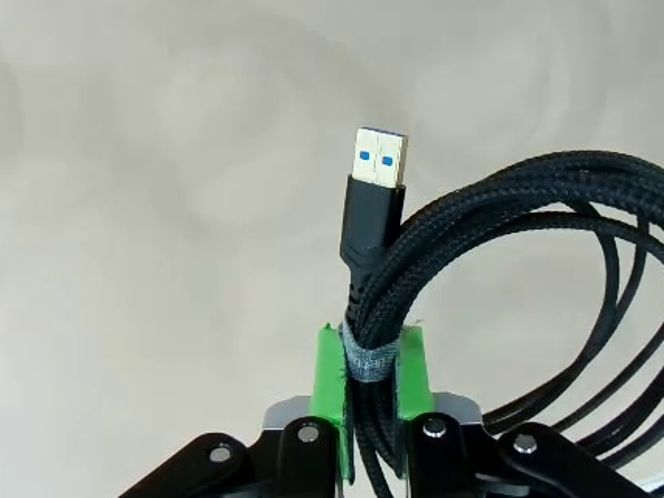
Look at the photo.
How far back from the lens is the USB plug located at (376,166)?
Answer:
Around 12.4 cm
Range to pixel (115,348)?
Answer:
Around 32.7 cm
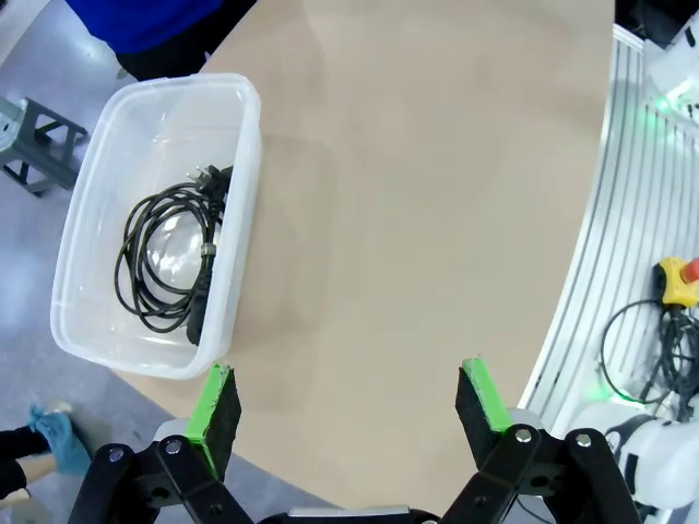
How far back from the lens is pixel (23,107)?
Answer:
Around 116.3 cm
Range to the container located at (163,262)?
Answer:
Around 46.8 cm
